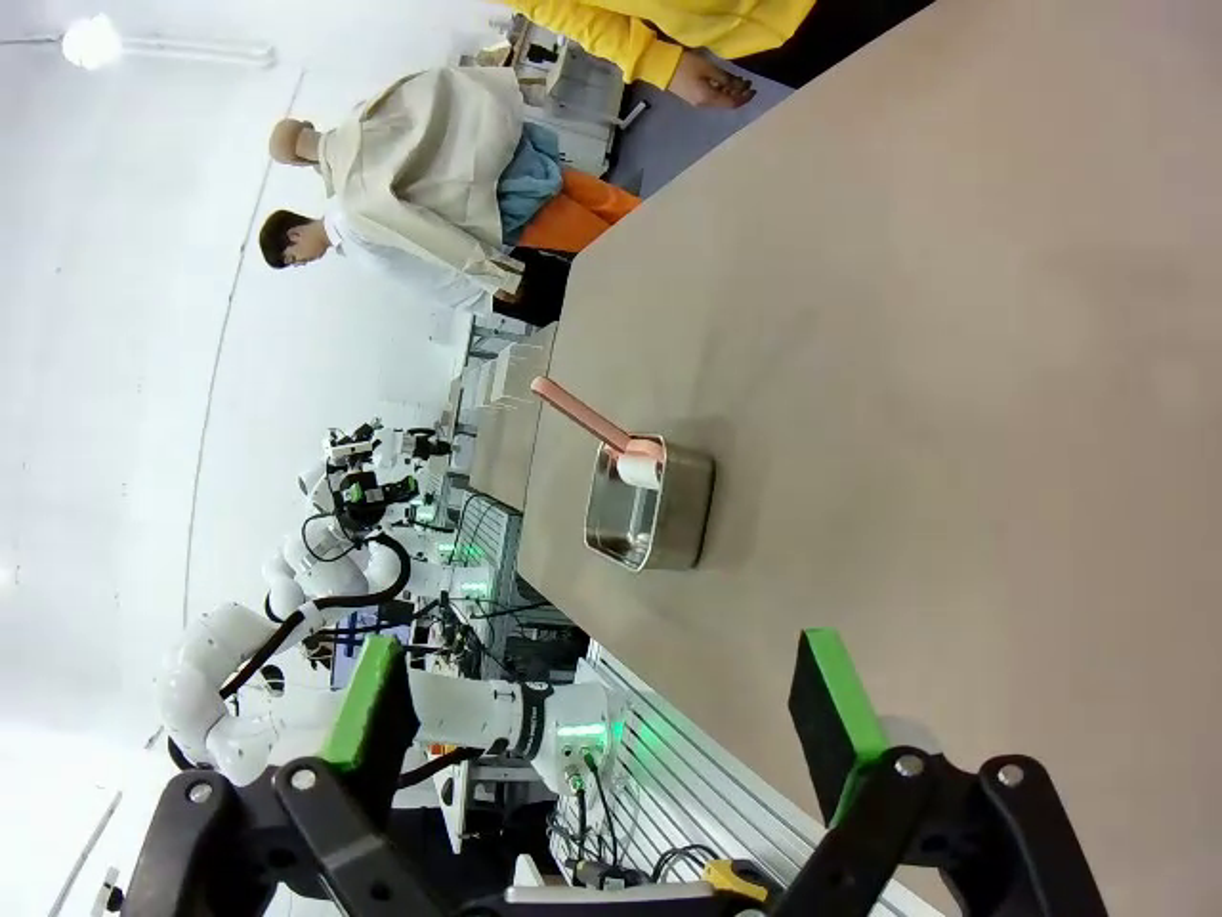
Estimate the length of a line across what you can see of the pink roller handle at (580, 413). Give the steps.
Real size ≈ 11.1 cm
Edges: (533, 380), (629, 447)
Size in the image = √((629 - 533)² + (447 - 380)²) = 117 px
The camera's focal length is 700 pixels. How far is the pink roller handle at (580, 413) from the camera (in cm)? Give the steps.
Distance from the camera = focal length · real size / size in the image = 700 · 11.1 / 117 = 66.4 cm
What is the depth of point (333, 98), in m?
4.42
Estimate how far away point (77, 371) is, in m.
3.79
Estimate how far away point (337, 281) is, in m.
4.37
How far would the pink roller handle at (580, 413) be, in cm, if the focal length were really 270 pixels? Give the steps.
Distance from the camera = focal length · real size / size in the image = 270 · 11.1 / 117 = 25.6 cm
